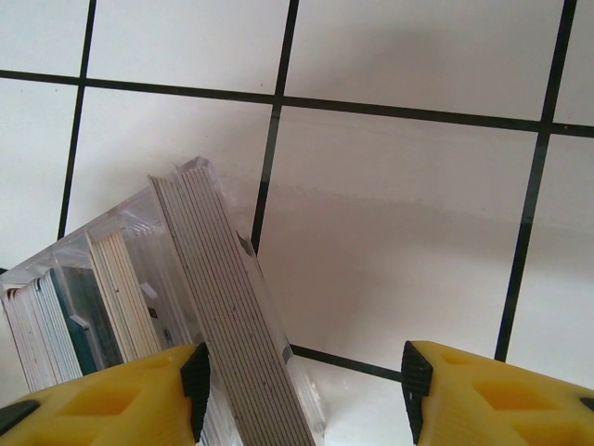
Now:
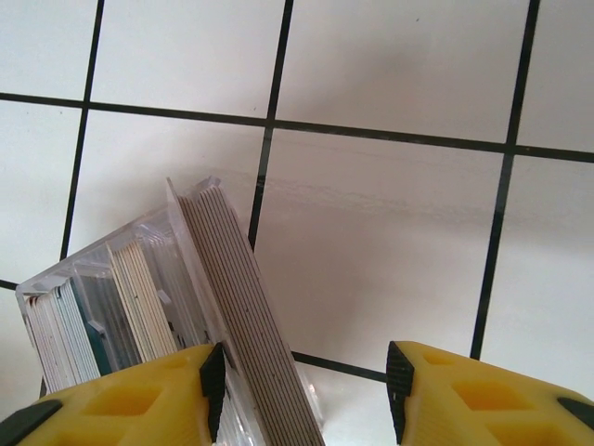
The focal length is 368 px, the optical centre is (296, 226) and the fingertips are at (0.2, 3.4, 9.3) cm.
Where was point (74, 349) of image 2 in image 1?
[54, 346]
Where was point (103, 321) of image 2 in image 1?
[87, 315]
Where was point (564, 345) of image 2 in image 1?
out of view
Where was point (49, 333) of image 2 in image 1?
[28, 328]
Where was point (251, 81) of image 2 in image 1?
[258, 55]
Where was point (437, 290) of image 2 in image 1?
[459, 286]
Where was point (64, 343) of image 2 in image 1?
[44, 339]
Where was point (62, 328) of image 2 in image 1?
[42, 323]
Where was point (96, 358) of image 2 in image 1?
[77, 355]
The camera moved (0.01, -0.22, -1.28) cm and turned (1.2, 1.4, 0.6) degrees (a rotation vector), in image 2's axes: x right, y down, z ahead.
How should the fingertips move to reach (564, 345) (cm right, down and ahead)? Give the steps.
Match in image 1: out of view, so can't triangulate
Depth by eye ~ 13.8 cm
Right of the camera ~ 10.2 cm
Down from the camera ~ 4.5 cm
From the fingertips = (right, down, depth) - fingertips = (10.2, 4.5, 13.8) - (0.2, 3.4, 9.3) = (10.0, 1.1, 4.5) cm
Would the fingertips close on that exact spot? no
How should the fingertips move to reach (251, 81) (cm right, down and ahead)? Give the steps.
Match in image 1: (258, 55)
Lens distortion: small
Without the rotation = (258, 55) rotated by (-1.2, -1.4, -0.6) degrees = (248, 64)
Parallax in y = 64 - 81 = -17 px
Pixels from centre = 64 - 226 = -162 px
Depth = (focal length * move down - pixels from centre * move ahead) / parallax = (368 * (-0.22) - (-162) * (-1.28)) / (-17) = (-80.96 - 207.36) / (-17) = -288.32 / (-17) = 17.0 cm
Right of the camera = (x - centre x) * depth / focal length = (251 - 296) * 17.0 / 368 = -2.1 cm
Down from the camera = (y - centre y) * depth / focal length = (81 - 226) * 17.0 / 368 = -6.7 cm
From the fingertips = (right, down, depth) - fingertips = (-2.1, -6.7, 17.0) - (0.2, 3.4, 9.3) = (-2.3, -10.1, 7.7) cm
Would the fingertips close on that exact spot? no
